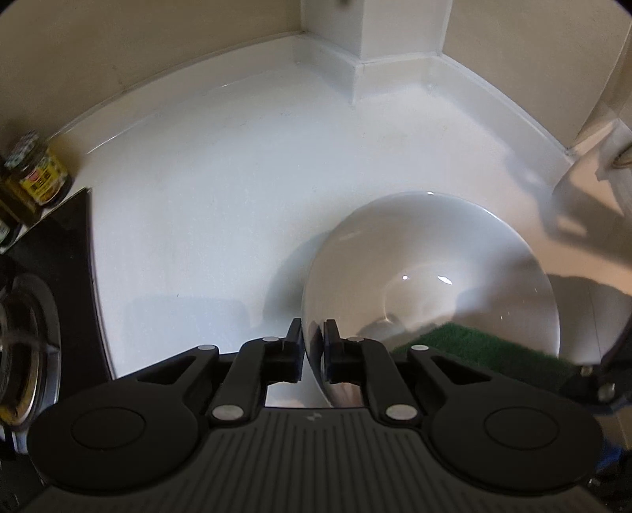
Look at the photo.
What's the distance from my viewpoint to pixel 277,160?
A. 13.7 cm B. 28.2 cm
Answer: B
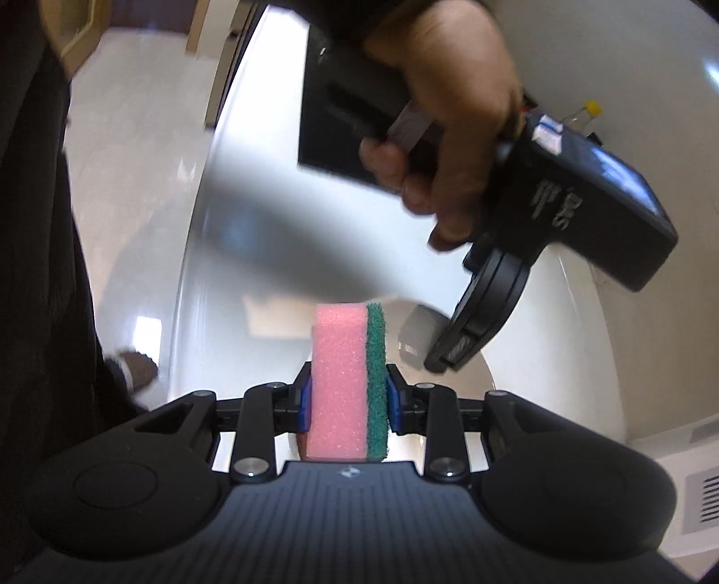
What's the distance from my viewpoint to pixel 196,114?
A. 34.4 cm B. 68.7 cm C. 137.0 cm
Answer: C
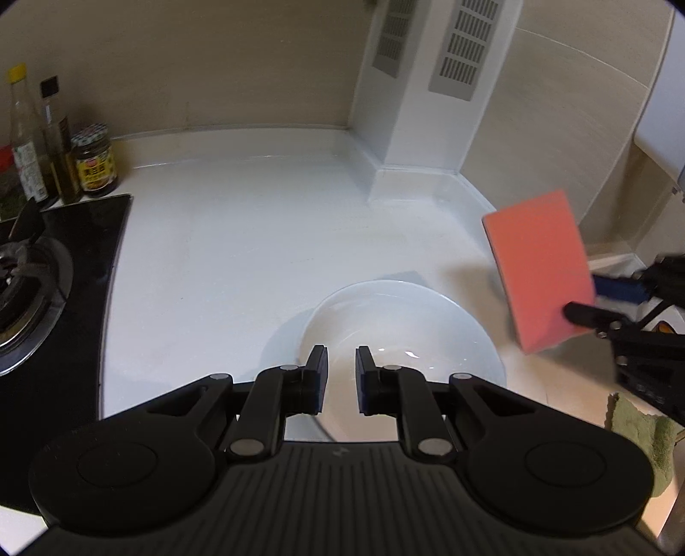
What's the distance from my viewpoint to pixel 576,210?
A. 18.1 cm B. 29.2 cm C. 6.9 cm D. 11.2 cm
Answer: B
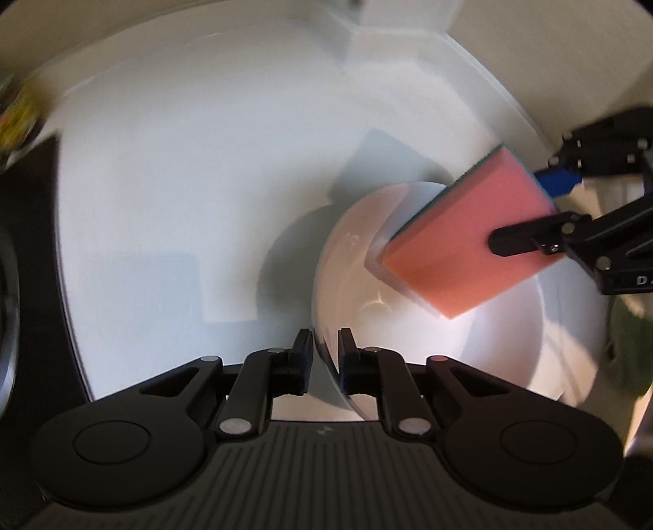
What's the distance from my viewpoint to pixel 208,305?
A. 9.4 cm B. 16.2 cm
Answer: B
